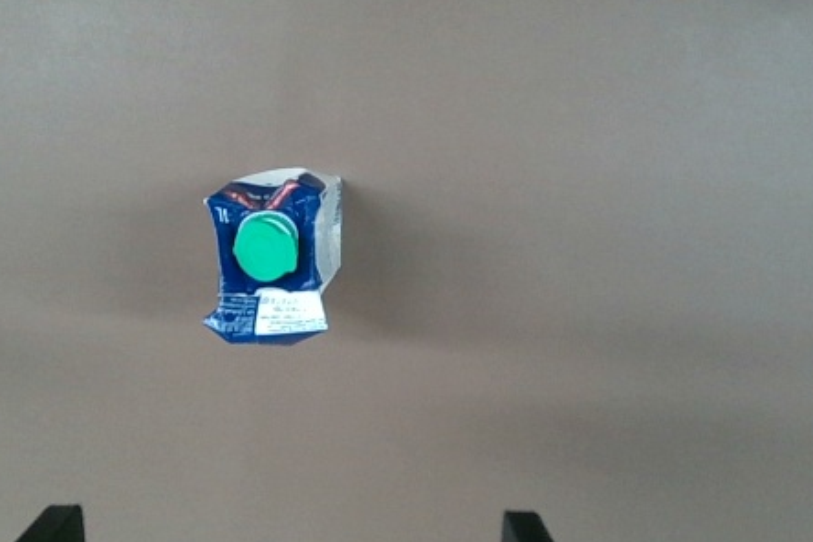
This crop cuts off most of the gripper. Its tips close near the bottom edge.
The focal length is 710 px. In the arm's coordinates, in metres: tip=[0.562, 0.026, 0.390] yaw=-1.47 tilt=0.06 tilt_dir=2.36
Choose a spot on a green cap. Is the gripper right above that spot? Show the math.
Green cap: at (266, 235)
Spot straight below the gripper: (349, 270)
Offset right in the image ~ -0.033 m
Offset up in the image ~ 0.049 m
Image right, in the arm's axes = (cos(yaw), sin(yaw)) = (cos(-1.47), sin(-1.47)) = (0.101, -0.995)
Image up, in the arm's axes = (-sin(yaw), cos(yaw)) = (0.995, 0.101)
Move = offset right * image right + offset up * image up = -0.033 * (0.101, -0.995) + 0.049 * (0.995, 0.101) = (0.045, 0.038) m
Goal = tip + move = (0.562, 0.026) + (0.045, 0.038) = (0.607, 0.064) m
Length of the move = sqrt(0.045**2 + 0.038**2) = 0.059 m
Lined up (within 0.02 m)? 0.059 >= 0.02, so no
